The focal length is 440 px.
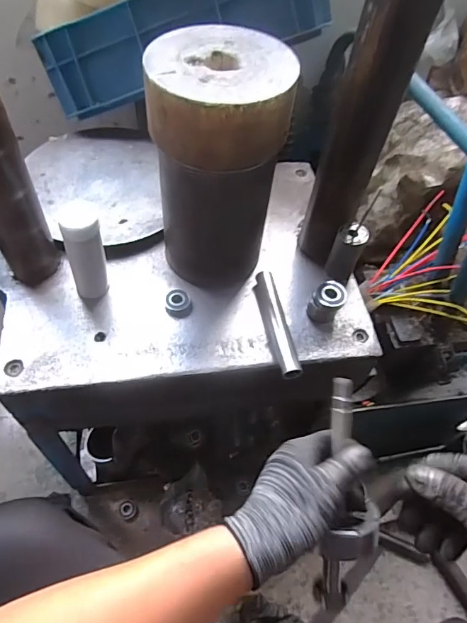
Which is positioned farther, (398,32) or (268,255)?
(268,255)

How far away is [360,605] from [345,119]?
77.5 cm

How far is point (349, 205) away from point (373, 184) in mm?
244

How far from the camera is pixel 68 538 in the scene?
0.41 meters

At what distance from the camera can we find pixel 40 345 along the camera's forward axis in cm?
52.6

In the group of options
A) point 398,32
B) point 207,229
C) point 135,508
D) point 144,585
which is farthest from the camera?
point 135,508

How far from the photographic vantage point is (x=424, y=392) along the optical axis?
0.72 m

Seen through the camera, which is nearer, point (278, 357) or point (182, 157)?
point (182, 157)

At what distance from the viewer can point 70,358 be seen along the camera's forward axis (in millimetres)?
521

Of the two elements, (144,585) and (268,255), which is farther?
(268,255)

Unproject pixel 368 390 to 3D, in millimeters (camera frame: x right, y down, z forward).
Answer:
(216, 127, 713)

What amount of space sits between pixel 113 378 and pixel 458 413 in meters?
0.69

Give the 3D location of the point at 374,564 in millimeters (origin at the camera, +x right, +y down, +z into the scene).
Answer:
(254, 457, 790)

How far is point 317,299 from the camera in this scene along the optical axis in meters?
0.56

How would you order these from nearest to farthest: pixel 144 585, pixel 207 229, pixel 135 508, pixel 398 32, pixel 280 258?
1. pixel 144 585
2. pixel 398 32
3. pixel 207 229
4. pixel 280 258
5. pixel 135 508

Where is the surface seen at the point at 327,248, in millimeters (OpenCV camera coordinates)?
(128, -85, 612)

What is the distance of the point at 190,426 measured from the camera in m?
0.82

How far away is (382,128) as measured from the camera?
48.3 centimetres

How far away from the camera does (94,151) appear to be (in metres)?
0.71

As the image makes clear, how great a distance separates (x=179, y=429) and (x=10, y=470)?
357mm

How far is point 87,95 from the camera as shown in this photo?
693 mm

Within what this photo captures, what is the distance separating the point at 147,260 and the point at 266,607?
606 mm

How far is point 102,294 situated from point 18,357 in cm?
12.8
